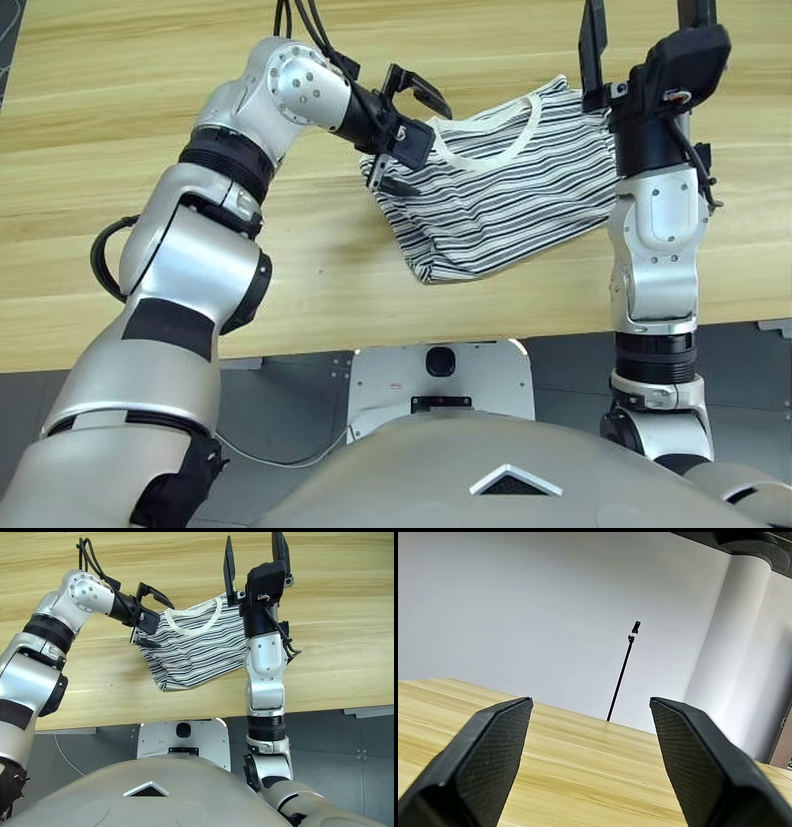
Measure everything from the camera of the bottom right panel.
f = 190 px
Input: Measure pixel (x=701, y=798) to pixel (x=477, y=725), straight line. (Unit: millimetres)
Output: 79 millimetres
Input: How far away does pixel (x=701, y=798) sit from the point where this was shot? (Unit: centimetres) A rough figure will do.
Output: 6 centimetres
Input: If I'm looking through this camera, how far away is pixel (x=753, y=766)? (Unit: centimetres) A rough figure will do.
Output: 5 centimetres
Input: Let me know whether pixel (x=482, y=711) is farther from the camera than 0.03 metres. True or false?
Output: True
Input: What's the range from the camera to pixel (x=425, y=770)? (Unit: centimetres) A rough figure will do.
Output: 5 centimetres
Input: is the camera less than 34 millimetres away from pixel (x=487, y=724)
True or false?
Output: False
